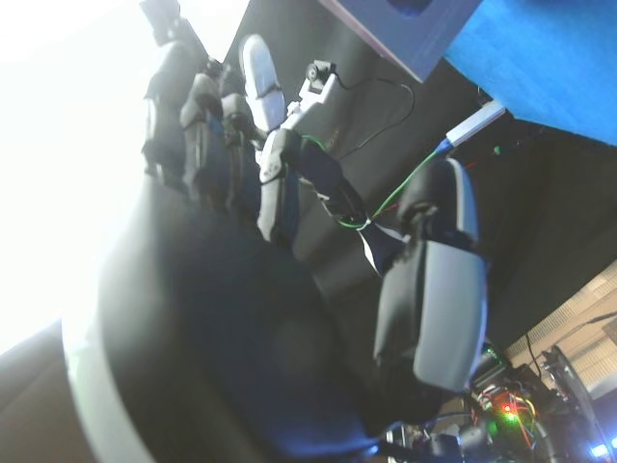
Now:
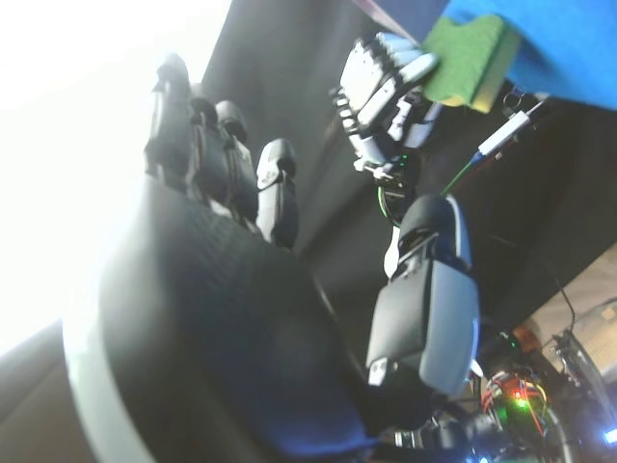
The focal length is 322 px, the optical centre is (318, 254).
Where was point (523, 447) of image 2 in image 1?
[512, 459]
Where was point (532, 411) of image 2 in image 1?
[521, 425]
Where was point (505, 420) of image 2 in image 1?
[495, 433]
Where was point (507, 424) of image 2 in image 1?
[497, 438]
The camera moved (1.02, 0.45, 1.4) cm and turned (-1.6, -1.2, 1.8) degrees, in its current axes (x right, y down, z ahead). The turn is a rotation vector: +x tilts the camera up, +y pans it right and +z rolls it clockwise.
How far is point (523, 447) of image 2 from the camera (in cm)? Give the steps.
Same point in image 1: (512, 459)
Lens distortion: too large to triangulate
Depth by eye: about 44.2 cm
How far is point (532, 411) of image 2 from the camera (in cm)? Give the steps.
Same point in image 1: (521, 425)
Lens distortion: too large to triangulate
Depth by eye: about 45.6 cm
